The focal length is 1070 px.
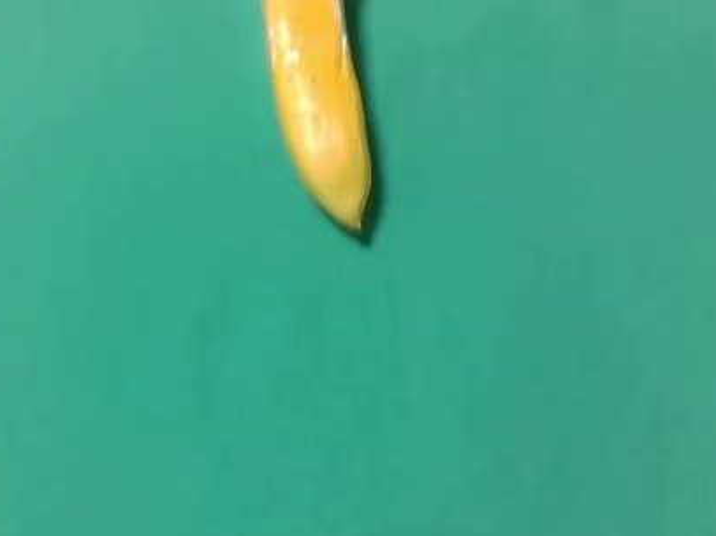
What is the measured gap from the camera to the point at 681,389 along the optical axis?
0.366 metres

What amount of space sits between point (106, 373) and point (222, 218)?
0.069 m

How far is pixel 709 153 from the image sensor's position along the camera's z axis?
414 millimetres

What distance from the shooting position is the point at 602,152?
1.345 ft

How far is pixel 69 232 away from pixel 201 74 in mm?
80

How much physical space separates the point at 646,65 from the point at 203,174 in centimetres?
18.1

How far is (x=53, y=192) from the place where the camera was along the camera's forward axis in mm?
378

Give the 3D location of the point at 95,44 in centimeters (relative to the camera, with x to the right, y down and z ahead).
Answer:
(-9.9, -8.4, 40.5)

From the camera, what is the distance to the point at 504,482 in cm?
34.4

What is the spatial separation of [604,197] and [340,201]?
0.101m

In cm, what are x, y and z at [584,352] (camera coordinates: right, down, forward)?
(7.7, 2.9, 37.0)

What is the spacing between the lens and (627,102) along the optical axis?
424 millimetres

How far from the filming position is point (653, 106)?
1.389 ft

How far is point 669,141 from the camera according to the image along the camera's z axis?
1.364ft

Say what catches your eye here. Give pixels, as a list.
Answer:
- banana (317, 76)
